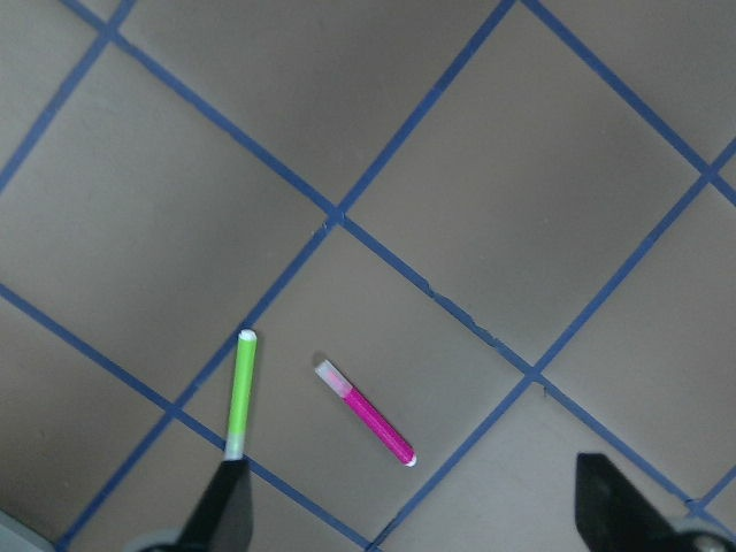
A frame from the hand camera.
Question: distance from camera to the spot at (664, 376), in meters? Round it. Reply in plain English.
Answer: The distance between the lens and the spot at (664, 376) is 0.51 meters.

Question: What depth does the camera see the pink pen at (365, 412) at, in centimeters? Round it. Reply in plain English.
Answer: The pink pen at (365, 412) appears at a camera distance of 50 centimeters.

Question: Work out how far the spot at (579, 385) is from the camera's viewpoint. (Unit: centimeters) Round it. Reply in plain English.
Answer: The spot at (579, 385) is at a depth of 51 centimeters.

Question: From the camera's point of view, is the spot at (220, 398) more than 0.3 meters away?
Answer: Yes

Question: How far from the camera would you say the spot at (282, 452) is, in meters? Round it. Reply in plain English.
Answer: The estimated depth of the spot at (282, 452) from the camera is 0.51 meters.

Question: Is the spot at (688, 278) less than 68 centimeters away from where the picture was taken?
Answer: Yes

